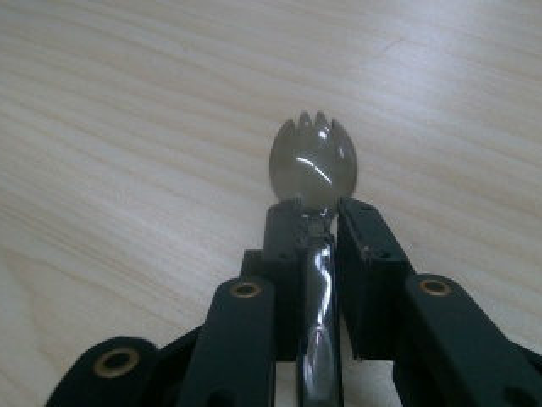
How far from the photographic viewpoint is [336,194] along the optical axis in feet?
0.344

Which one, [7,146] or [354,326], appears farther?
[7,146]

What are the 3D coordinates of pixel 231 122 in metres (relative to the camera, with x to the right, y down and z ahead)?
(-0.015, -0.031, 0.144)

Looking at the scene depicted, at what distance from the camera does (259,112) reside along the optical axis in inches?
5.74

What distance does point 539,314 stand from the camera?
0.103 m

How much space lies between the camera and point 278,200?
10.9 cm

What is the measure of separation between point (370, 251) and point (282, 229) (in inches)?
0.86

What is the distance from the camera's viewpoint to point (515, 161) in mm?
130

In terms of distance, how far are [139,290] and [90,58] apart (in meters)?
0.113

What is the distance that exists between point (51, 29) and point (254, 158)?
0.126 meters

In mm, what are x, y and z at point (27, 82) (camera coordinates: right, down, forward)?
(-103, -52, 159)

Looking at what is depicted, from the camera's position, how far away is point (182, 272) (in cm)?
11.4

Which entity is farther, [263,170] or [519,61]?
[519,61]

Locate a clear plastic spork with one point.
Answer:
(314, 167)

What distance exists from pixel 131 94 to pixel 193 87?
0.026 metres

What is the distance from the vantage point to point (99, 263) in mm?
116

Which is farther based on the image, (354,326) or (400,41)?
(400,41)

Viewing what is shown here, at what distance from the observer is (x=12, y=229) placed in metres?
0.124
